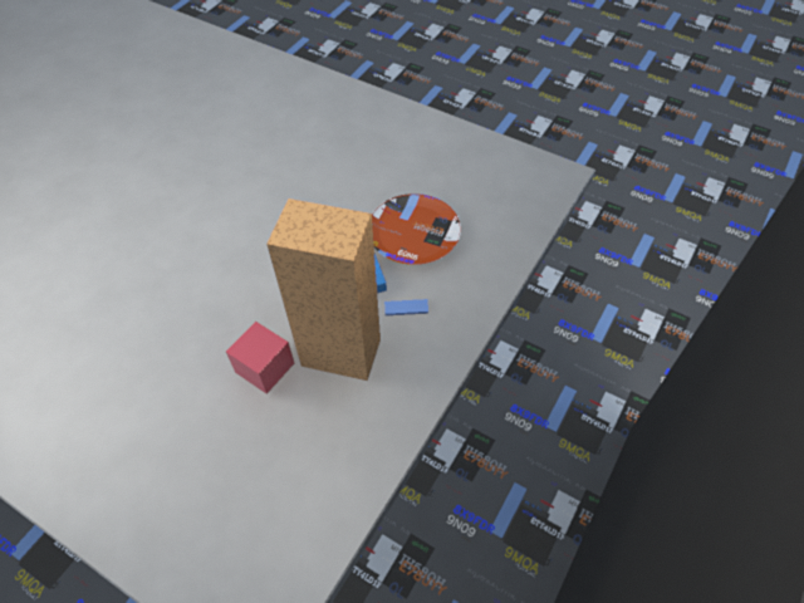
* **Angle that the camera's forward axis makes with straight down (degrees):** 35
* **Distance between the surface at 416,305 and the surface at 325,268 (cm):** 27
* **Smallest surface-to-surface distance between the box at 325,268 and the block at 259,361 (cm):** 1
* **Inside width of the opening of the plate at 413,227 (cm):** 14
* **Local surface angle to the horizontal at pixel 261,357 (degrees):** 1
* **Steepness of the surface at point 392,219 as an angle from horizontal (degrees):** 1
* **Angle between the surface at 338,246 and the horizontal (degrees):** 0
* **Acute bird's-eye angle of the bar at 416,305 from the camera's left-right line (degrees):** 3
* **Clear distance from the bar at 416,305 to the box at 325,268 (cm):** 4
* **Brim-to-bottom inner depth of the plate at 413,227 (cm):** 1
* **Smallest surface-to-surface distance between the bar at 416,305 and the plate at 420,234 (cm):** 6
